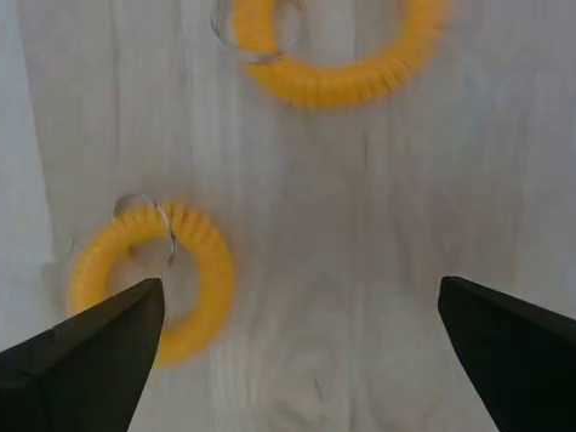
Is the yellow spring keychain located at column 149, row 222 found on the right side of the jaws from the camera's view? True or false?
false
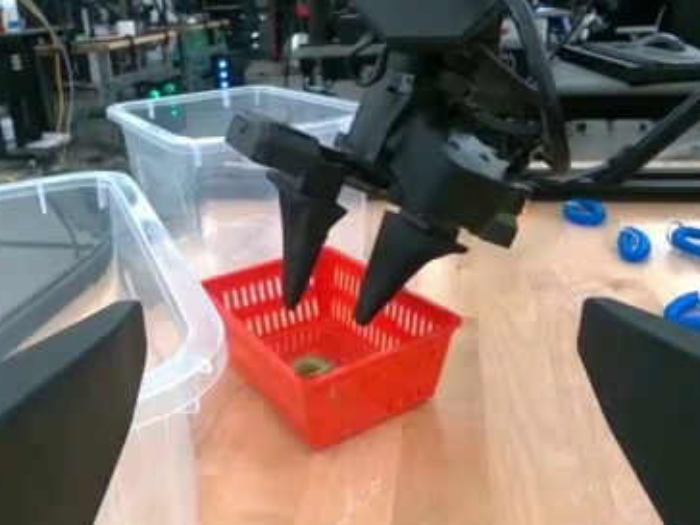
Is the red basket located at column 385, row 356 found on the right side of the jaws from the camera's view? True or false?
true
